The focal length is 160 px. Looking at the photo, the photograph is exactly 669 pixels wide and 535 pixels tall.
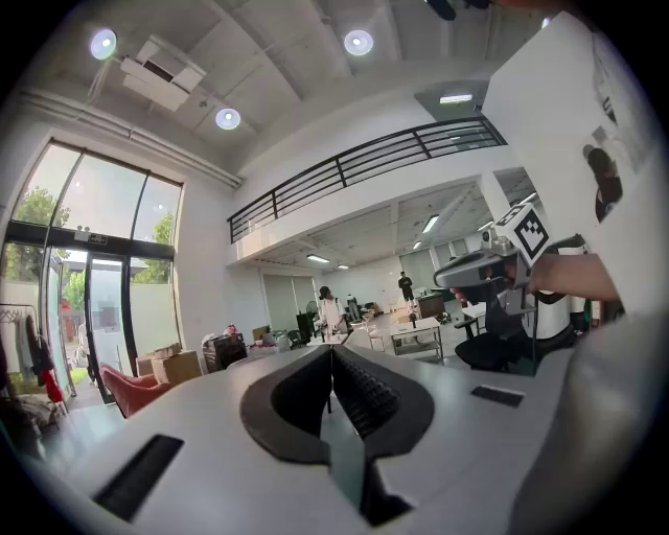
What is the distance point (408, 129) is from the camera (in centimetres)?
210.7

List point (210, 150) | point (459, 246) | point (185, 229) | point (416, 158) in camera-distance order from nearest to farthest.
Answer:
point (416, 158) < point (185, 229) < point (210, 150) < point (459, 246)

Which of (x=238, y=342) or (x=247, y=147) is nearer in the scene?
(x=238, y=342)

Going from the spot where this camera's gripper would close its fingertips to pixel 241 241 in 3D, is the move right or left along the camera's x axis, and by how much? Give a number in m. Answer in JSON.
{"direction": "left", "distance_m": 1.931}

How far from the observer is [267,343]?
3564 millimetres

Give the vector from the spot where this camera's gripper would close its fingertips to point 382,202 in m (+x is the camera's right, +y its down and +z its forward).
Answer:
(0.768, -1.040, 2.081)

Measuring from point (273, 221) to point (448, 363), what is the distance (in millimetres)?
3689

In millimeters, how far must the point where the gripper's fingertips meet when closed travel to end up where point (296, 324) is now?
5787

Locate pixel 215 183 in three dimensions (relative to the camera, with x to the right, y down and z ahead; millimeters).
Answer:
(-3098, -2306, 3425)

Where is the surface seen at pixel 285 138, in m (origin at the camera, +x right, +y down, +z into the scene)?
(-1.049, -3.091, 3.055)

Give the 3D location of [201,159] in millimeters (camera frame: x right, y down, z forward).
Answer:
(-2986, -2530, 2601)

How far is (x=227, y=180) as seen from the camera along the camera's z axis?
349.4cm

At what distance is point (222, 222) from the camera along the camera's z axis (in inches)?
137.77

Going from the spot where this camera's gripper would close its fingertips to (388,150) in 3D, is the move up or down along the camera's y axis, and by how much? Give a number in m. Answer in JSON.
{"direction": "up", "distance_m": 2.127}

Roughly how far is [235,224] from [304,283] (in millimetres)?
3657

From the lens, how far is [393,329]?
7.211 feet

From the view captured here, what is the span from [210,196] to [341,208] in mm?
3444

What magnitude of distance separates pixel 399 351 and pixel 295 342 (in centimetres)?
322.4

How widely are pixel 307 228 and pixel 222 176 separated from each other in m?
3.116

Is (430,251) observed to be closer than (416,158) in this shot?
No

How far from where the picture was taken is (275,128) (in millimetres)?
3162

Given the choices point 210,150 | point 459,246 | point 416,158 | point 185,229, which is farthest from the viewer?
point 459,246

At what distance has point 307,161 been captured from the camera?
299.3 centimetres

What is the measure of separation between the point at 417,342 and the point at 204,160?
566.3 cm

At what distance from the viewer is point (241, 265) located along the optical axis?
387.8 cm

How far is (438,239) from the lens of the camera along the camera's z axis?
5047 millimetres

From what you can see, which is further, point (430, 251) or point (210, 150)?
point (430, 251)
